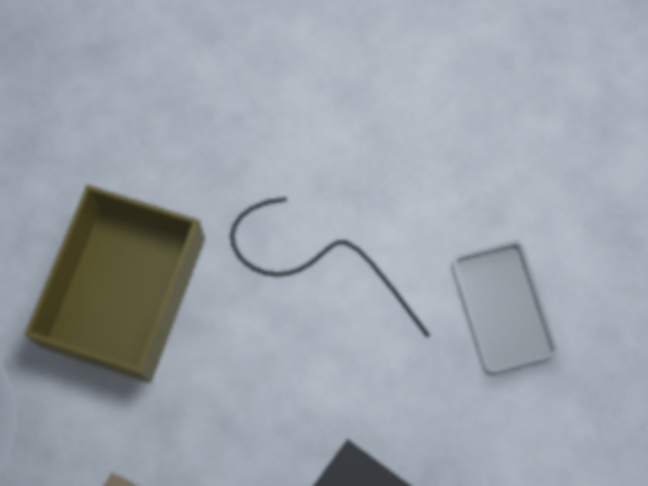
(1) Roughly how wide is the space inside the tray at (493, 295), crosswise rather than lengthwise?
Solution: 6.2cm.
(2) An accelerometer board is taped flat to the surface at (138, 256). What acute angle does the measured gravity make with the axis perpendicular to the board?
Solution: 0°.
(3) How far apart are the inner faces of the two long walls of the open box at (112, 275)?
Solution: 10.0cm.
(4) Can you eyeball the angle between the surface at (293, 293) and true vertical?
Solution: 90°.
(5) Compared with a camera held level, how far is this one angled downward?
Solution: 71°.
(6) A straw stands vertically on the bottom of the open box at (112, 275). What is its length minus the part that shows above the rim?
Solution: 4.9cm.
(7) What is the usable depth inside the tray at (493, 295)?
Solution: 1.3cm.
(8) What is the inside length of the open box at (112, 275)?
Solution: 13.9cm.
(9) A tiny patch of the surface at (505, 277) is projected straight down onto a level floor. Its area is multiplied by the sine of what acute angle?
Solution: 90°.
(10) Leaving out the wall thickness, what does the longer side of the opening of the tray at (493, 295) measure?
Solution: 10.9cm.
